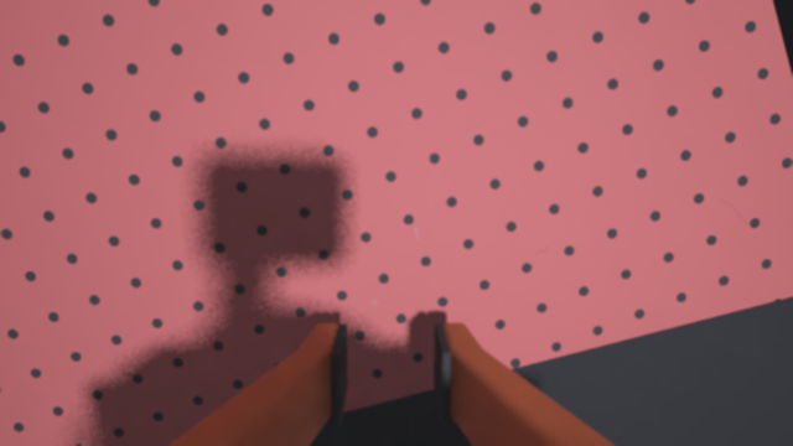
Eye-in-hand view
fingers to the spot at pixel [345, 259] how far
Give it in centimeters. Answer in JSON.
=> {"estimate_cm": 3.5}
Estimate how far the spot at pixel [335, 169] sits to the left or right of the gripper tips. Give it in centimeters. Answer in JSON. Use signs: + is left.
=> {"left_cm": 1.8}
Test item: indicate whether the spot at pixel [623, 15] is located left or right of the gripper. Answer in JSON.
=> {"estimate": "right"}
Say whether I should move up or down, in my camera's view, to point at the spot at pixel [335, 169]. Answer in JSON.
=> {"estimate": "up"}
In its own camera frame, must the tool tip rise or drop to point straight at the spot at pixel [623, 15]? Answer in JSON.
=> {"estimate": "up"}
